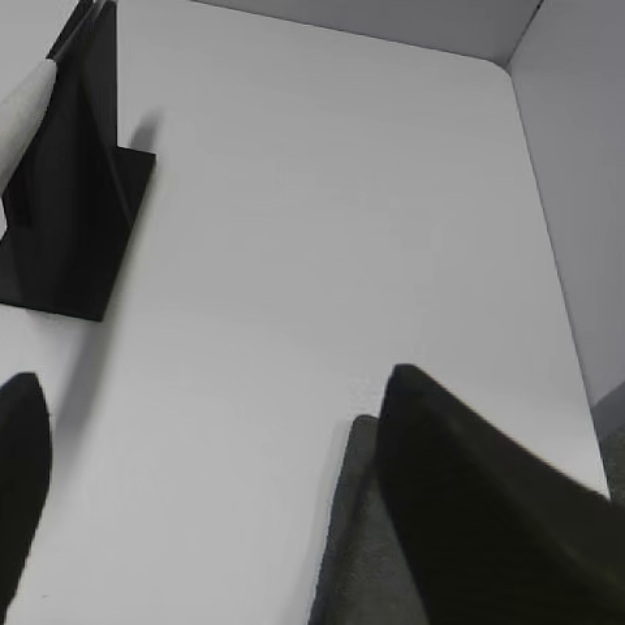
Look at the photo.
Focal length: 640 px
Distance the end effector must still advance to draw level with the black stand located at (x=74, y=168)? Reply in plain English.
The along-axis distance from the fingertips to the black stand located at (x=74, y=168) works out to 27 cm.
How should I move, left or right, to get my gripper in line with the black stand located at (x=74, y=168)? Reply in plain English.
With respect to the fingers, the black stand located at (x=74, y=168) is located on the left.
